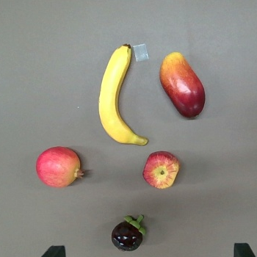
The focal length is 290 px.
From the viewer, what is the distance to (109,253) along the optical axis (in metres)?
0.60

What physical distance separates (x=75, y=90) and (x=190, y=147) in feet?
0.83

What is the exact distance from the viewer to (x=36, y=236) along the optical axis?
0.62 metres

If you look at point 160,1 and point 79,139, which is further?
point 79,139

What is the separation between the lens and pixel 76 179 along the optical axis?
0.60 m

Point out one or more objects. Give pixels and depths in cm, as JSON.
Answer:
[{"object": "small pale scrap", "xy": [142, 53], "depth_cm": 55.2}, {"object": "fruit group", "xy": [127, 236], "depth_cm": 54.3}]

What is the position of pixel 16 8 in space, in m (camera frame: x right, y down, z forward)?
(-0.207, -0.225, 0.579)

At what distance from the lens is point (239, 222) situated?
554mm

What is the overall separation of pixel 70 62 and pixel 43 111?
0.368 ft

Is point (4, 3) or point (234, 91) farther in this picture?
point (4, 3)

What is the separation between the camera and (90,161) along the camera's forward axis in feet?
1.93

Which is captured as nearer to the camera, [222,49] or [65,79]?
[222,49]

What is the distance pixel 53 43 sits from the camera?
575 mm

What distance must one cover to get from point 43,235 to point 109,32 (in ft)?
1.43

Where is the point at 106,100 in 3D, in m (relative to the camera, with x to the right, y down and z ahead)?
(-0.039, -0.051, 0.535)

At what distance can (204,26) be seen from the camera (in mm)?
528

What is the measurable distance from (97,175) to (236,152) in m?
0.28

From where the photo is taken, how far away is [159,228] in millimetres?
582
